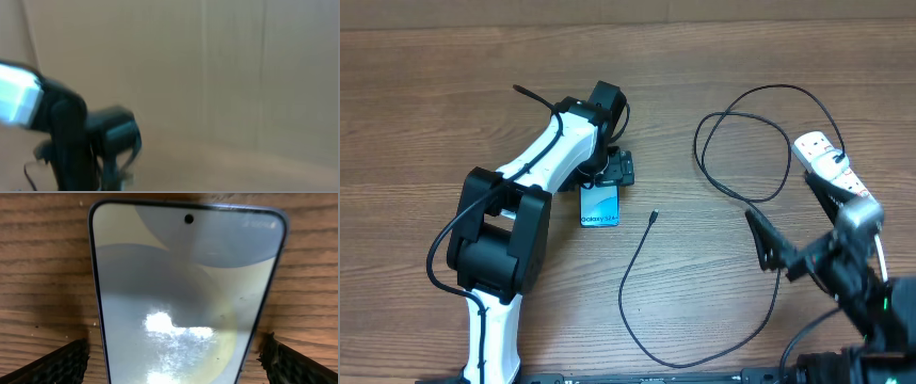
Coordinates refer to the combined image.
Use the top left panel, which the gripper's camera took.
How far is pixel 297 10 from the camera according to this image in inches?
20.85

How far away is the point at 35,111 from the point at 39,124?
0.016m

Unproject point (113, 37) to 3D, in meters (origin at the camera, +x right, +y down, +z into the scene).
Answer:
(-0.159, -0.165, 0.793)

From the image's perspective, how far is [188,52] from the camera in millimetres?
685

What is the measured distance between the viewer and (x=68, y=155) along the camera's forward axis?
0.336 m

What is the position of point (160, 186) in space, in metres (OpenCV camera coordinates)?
(-0.019, 0.192, 0.564)

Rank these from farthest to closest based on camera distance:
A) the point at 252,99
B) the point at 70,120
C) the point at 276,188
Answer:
the point at 252,99
the point at 276,188
the point at 70,120

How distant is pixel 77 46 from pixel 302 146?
0.711 metres

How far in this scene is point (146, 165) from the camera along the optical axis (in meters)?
0.638

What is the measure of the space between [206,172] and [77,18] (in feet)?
1.950

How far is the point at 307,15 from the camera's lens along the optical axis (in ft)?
1.715

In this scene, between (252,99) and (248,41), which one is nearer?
(248,41)

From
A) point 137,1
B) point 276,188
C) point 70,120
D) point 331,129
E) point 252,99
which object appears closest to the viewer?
point 70,120

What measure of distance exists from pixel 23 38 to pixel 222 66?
0.767 metres

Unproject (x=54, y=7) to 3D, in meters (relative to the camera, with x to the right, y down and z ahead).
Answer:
(-0.364, -0.280, 0.879)

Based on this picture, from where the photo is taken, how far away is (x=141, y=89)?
80.6 cm

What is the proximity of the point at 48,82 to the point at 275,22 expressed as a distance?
449 mm

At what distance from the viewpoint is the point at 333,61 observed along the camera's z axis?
52.5 cm

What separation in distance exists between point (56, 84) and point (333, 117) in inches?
20.86

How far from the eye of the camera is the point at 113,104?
891mm

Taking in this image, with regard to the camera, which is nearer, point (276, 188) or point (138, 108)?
point (276, 188)

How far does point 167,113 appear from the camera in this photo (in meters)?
0.787
